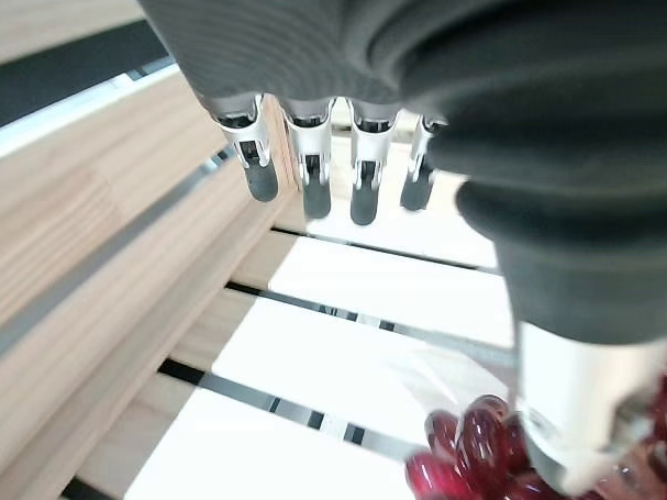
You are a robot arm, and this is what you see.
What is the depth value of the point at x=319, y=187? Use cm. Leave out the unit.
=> 15.8
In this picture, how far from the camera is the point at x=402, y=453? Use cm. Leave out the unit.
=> 14.3
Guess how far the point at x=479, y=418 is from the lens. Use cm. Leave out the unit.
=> 13.5
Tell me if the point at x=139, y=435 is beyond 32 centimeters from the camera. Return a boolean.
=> False
